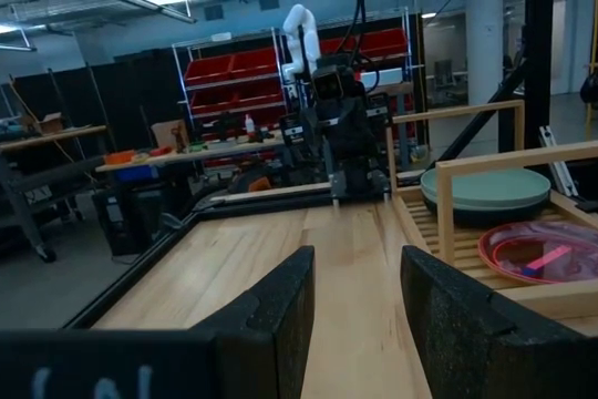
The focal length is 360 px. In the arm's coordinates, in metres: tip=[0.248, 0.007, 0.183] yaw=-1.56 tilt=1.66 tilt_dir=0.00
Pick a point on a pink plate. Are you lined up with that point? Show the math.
Pink plate: pixel (552, 249)
Going straight down, the gripper lands: below the picture
Offset right in the picture ≈ 0.250 m
Offset up in the picture ≈ 0.324 m
Picture right, in the arm's axes = (cos(yaw), sin(yaw)) = (cos(-1.56), sin(-1.56)) = (0.011, -1.000)
Picture up, in the arm's axes = (-sin(yaw), cos(yaw)) = (1.000, 0.011)
Move = offset right × picture right + offset up × picture up = 0.250 × (0.011, -1.000) + 0.324 × (1.000, 0.011) = (0.327, -0.246) m
Goal = tip + move = (0.248, 0.007) + (0.327, -0.246) = (0.575, -0.239) m
Length of the move = √(0.327² + (-0.246)²) = 0.409 m
Lined up (within 0.02 m)? 0.409 ≥ 0.02, so no
